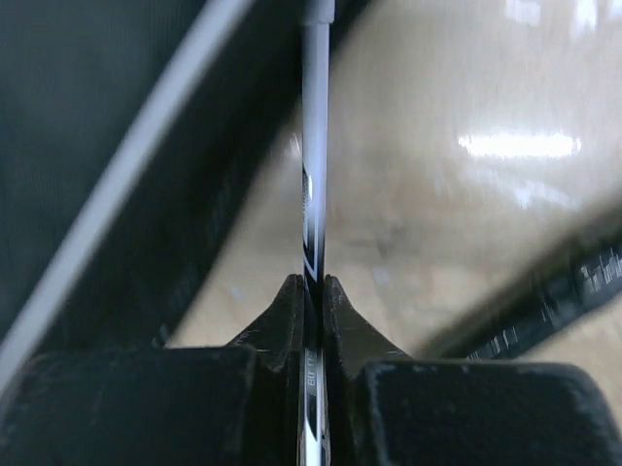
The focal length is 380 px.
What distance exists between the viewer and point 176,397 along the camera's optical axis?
0.103 feet

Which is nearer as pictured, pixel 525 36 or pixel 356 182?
pixel 525 36

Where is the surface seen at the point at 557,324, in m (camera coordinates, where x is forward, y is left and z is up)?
(0.151, -0.095, -0.034)

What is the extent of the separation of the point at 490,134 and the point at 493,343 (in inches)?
3.40

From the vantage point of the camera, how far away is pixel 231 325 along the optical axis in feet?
0.695

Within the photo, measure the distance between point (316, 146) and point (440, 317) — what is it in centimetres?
11.9

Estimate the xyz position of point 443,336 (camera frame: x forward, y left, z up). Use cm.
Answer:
(18.9, -6.2, -4.8)

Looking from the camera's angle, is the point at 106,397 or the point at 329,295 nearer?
the point at 106,397

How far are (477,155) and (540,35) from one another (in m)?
0.043

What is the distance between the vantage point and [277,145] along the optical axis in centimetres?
15.6

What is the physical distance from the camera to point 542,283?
5.91 inches

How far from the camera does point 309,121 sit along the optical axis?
10.2 cm

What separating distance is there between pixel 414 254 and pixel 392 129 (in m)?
0.057

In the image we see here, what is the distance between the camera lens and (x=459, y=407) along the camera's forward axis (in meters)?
0.031

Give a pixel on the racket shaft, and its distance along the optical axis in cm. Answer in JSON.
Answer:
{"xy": [313, 116], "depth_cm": 10.1}

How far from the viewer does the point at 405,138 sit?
146 mm

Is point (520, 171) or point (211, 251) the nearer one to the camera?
point (520, 171)

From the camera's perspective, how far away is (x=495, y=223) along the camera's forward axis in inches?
6.17
